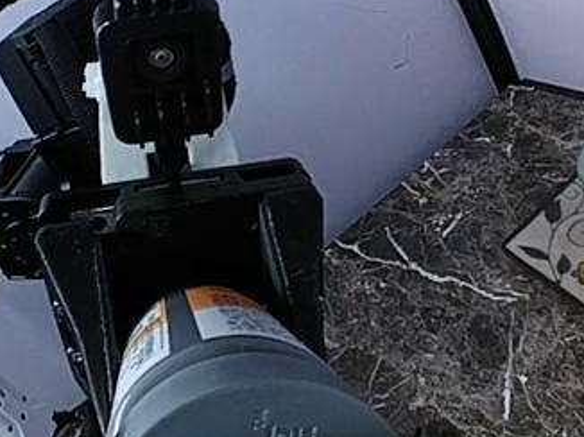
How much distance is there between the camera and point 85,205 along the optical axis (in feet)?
0.701

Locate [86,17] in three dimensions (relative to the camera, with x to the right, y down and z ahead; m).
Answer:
(-0.087, -0.085, 0.240)

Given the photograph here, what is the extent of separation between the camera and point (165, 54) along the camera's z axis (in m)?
0.168

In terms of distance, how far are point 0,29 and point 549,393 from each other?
0.649m

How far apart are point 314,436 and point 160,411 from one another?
22mm

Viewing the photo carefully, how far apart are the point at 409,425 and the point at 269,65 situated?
0.450 meters

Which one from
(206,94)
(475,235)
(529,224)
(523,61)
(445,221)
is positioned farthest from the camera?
(523,61)

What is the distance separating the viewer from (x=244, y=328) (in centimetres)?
11.5

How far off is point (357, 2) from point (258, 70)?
0.536 ft

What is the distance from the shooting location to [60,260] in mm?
183

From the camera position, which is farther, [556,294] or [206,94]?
[556,294]

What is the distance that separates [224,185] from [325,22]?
1.936ft

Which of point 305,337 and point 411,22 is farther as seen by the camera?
point 411,22

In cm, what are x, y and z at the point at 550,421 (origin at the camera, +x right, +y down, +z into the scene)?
(21.2, 17.1, 46.0)

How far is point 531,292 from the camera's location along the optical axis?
56.9 cm

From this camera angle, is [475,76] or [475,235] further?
[475,76]

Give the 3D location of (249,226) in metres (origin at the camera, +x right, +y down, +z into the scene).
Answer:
(-0.015, 0.003, 0.212)

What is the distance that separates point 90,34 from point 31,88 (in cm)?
4.6

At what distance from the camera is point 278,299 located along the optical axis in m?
0.196

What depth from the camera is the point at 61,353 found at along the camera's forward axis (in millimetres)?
756

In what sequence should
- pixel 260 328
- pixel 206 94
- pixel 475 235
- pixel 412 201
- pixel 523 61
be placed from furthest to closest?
pixel 523 61
pixel 412 201
pixel 475 235
pixel 206 94
pixel 260 328

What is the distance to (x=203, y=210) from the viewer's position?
205mm

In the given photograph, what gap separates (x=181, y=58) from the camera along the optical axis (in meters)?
0.170
